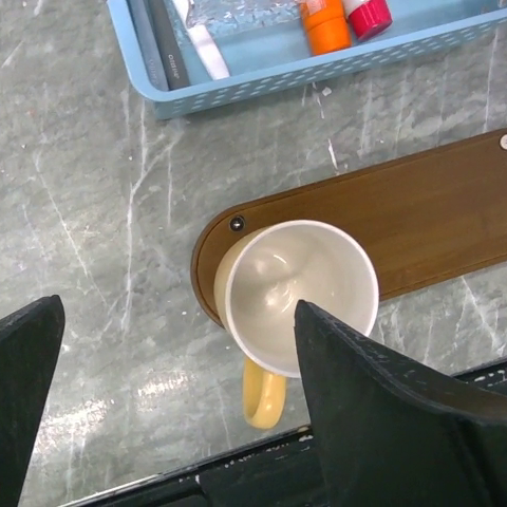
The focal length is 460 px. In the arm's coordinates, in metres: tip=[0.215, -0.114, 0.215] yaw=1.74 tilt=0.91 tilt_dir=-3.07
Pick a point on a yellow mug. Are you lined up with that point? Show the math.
Yellow mug: pixel (298, 259)
Going straight down, the gripper lands at: (155, 282)
Error right in the image ≈ 0.094 m
Error up in the image ≈ 0.018 m
Image right, in the arm's axes = (cos(yaw), sin(yaw)) = (cos(1.74), sin(1.74)) = (-0.168, 0.986)
Image up, in the arm's axes = (-sin(yaw), cos(yaw)) = (-0.986, -0.168)
Move = error right × image right + error up × image up = 0.094 × (-0.168, 0.986) + 0.018 × (-0.986, -0.168) = (-0.034, 0.090) m
Goal = tip + move = (0.215, -0.114) + (-0.034, 0.090) = (0.181, -0.024) m
Length of the move = √((-0.034)² + 0.090²) = 0.096 m
Lined up (within 0.02 m)? 0.096 ≥ 0.02, so no
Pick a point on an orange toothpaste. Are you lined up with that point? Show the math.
Orange toothpaste: pixel (323, 34)
Going straight down, the gripper lands at: (155, 282)
Error right in the image ≈ 0.120 m
Error up in the image ≈ 0.185 m
Image right, in the arm's axes = (cos(yaw), sin(yaw)) = (cos(1.74), sin(1.74)) = (-0.168, 0.986)
Image up, in the arm's axes = (-sin(yaw), cos(yaw)) = (-0.986, -0.168)
Move = error right × image right + error up × image up = 0.120 × (-0.168, 0.986) + 0.185 × (-0.986, -0.168) = (-0.203, 0.087) m
Goal = tip + move = (0.215, -0.114) + (-0.203, 0.087) = (0.012, -0.027) m
Length of the move = √((-0.203)² + 0.087²) = 0.221 m
Lined up (within 0.02 m)? 0.221 ≥ 0.02, so no
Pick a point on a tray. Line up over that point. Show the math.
Tray: pixel (442, 210)
Going straight down, the gripper lands at: (155, 282)
Error right in the image ≈ 0.217 m
Error up in the image ≈ 0.057 m
Image right, in the arm's axes = (cos(yaw), sin(yaw)) = (cos(1.74), sin(1.74)) = (-0.168, 0.986)
Image up, in the arm's axes = (-sin(yaw), cos(yaw)) = (-0.986, -0.168)
Move = error right × image right + error up × image up = 0.217 × (-0.168, 0.986) + 0.057 × (-0.986, -0.168) = (-0.093, 0.204) m
Goal = tip + move = (0.215, -0.114) + (-0.093, 0.204) = (0.122, 0.090) m
Length of the move = √((-0.093)² + 0.204²) = 0.224 m
Already lined up (within 0.02 m)? 0.224 ≥ 0.02, so no
